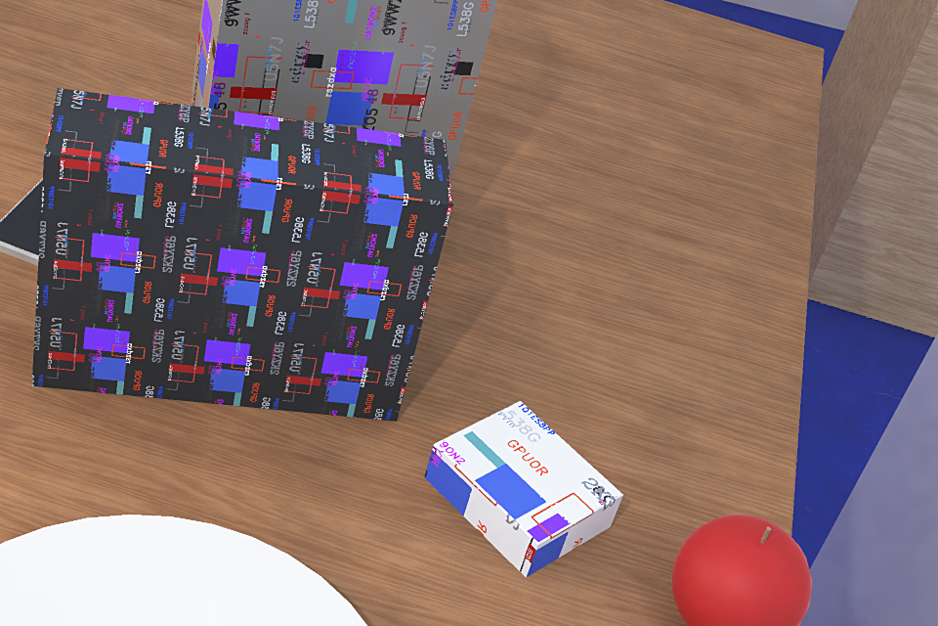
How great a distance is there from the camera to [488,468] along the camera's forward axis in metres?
0.872

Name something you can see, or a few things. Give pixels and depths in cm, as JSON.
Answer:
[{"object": "box", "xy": [234, 256], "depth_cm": 83.4}]

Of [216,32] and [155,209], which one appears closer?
[155,209]

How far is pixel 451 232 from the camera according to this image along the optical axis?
3.524ft

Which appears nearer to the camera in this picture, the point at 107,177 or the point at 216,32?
the point at 107,177

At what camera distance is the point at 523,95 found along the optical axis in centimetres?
122.5

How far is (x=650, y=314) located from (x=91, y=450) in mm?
385

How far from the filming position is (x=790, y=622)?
2.679 feet

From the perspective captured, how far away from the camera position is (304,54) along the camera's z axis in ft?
2.979

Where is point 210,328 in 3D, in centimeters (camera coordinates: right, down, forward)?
(-14.1, 0.8, 86.6)

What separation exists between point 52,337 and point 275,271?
0.129 m

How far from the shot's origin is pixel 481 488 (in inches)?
33.86

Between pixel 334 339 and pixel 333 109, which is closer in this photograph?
pixel 334 339

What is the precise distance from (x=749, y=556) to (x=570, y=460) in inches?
4.90

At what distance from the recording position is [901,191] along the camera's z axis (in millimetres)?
2175

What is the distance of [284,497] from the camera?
863 mm

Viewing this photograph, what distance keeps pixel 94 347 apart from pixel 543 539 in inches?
10.47

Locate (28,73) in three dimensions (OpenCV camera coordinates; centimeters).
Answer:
(-30.7, -16.6, 110.7)
